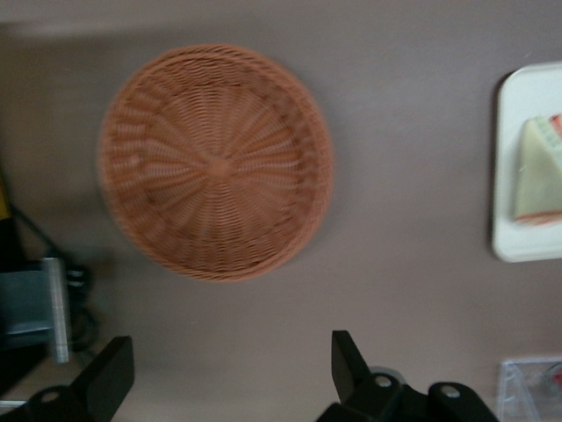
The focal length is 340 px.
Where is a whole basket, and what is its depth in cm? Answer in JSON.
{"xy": [217, 169], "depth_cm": 46.8}
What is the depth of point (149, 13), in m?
0.433
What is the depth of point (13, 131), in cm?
47.0
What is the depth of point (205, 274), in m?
0.458
